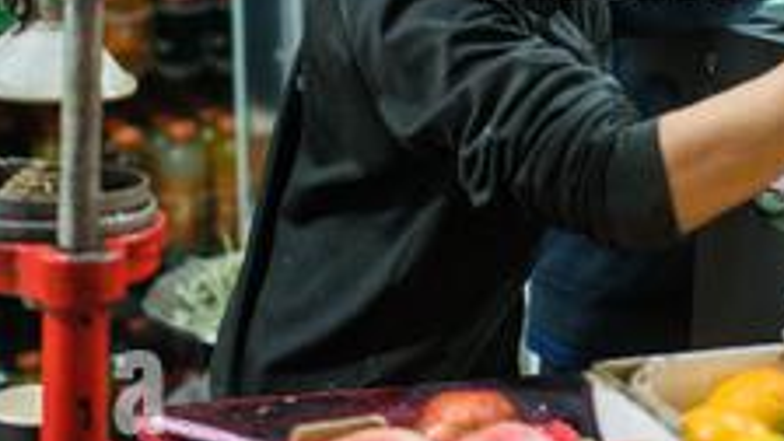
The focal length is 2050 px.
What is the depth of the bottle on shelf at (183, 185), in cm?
388.1
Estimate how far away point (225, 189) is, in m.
3.92
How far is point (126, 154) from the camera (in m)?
3.80
